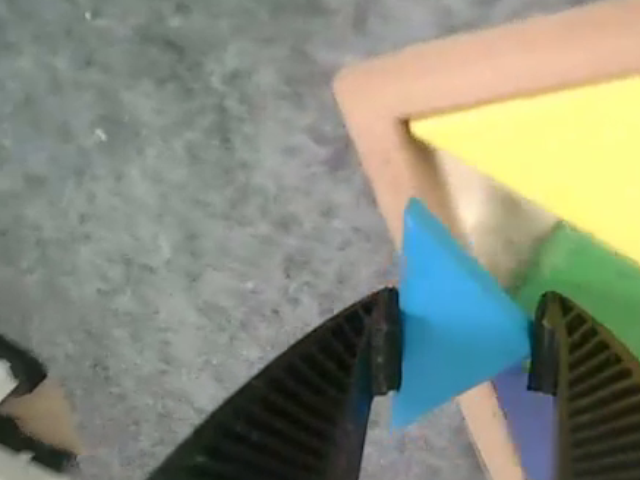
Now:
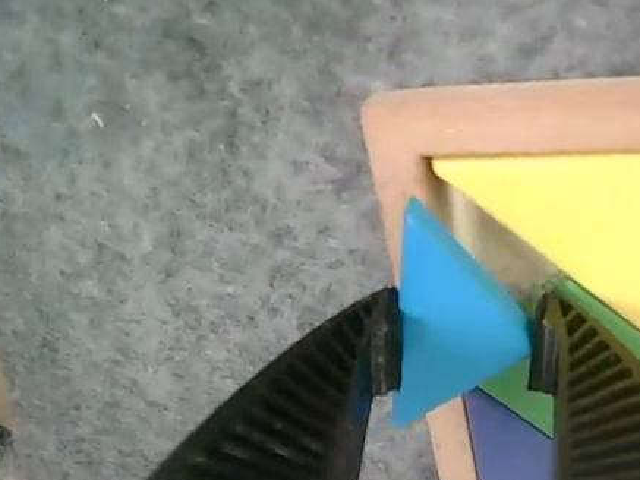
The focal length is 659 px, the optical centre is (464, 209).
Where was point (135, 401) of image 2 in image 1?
[185, 410]
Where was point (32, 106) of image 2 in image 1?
[43, 132]
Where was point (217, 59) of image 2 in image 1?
[197, 57]
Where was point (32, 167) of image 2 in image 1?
[54, 192]
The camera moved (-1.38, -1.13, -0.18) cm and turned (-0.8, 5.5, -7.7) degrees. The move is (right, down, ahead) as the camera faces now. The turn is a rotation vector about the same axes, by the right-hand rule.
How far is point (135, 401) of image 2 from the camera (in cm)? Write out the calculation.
Match in image 1: (185, 410)
Lens distortion: small
Corrected for the turn = (185, 410) rotated by (0.8, -5.5, 7.7) degrees = (83, 364)
Parallax in x = 83 - 135 = -52 px
Pixels from centre = 83 - 464 = -381 px
Depth = (focal length * move right - pixels from centre * move ahead) / parallax = (659 * (-1.38) - (-381) * (-0.18)) / (-52) = (-909.42 - 68.58) / (-52) = -978 / (-52) = 18.8 cm
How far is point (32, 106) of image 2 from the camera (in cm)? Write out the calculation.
Match in image 1: (43, 132)
Lens distortion: small
Corrected for the turn = (43, 132) rotated by (0.8, -5.5, 7.7) degrees = (-37, 53)
Parallax in x = -37 - 32 = -69 px
Pixels from centre = -37 - 464 = -501 px
Depth = (focal length * move right - pixels from centre * move ahead) / parallax = (659 * (-1.38) - (-501) * (-0.18)) / (-69) = (-909.42 - 90.18) / (-69) = -999.6 / (-69) = 14.5 cm
